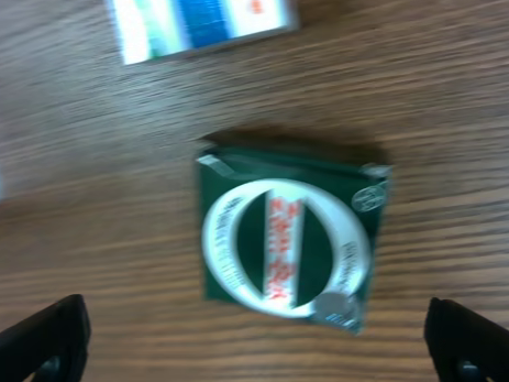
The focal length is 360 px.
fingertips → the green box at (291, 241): 2.9 cm
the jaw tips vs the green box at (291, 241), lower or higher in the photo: lower
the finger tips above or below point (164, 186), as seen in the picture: below
